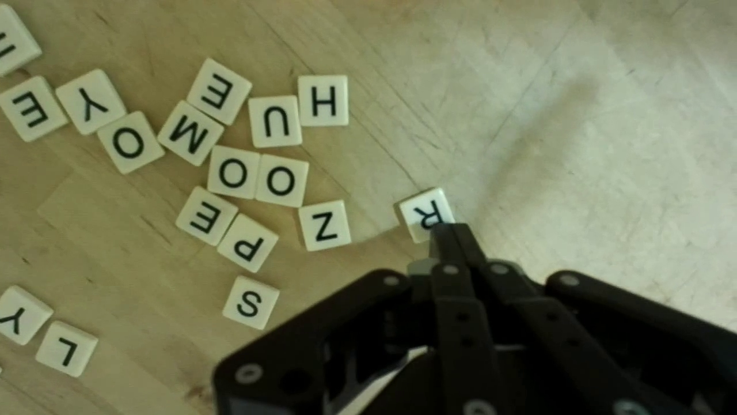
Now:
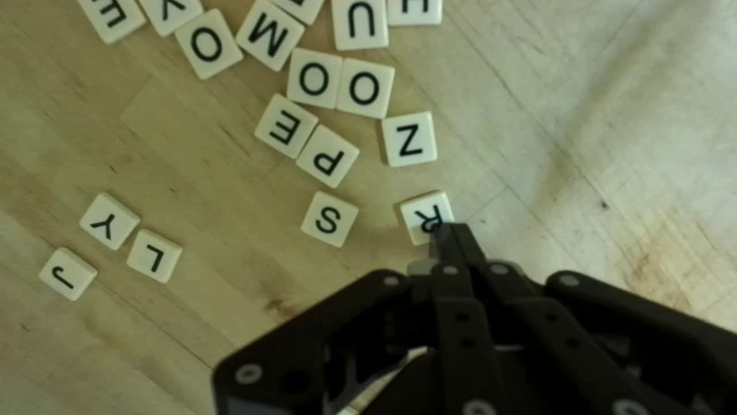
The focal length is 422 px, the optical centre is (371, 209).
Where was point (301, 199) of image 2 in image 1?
[223, 284]
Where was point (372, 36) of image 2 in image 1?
[286, 135]
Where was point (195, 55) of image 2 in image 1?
[117, 152]
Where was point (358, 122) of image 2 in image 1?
[276, 211]
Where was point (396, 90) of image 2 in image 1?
[311, 181]
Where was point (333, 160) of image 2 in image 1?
[253, 246]
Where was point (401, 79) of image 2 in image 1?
[315, 172]
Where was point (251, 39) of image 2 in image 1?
[172, 138]
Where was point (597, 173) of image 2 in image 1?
[496, 251]
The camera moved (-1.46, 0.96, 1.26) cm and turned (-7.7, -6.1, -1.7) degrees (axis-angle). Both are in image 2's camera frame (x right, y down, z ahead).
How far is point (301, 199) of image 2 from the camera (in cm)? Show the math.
Same point in image 1: (223, 284)
Lens distortion: small
With the camera's turn undone = (223, 284) rotated by (7.7, 6.1, 1.7) degrees = (272, 222)
Disparity in x = 272 - 301 = -29 px
Pixels from centre = 272 - 371 = -99 px
Depth = (focal length * move right - pixels from centre * move ahead) / disparity = (422 * (-1.46) - (-99) * 1.26) / (-29) = (-616.12 - (-124.74)) / (-29) = -491.38 / (-29) = 16.9 cm
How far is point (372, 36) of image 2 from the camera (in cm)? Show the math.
Same point in image 1: (286, 135)
Lens distortion: small
With the camera's turn undone = (286, 135) rotated by (7.7, 6.1, 1.7) degrees = (333, 74)
Disparity in x = 333 - 372 = -39 px
Pixels from centre = 333 - 371 = -38 px
Depth = (focal length * move right - pixels from centre * move ahead) / disparity = (422 * (-1.46) - (-38) * 1.26) / (-39) = (-616.12 - (-47.88)) / (-39) = -568.24 / (-39) = 14.6 cm
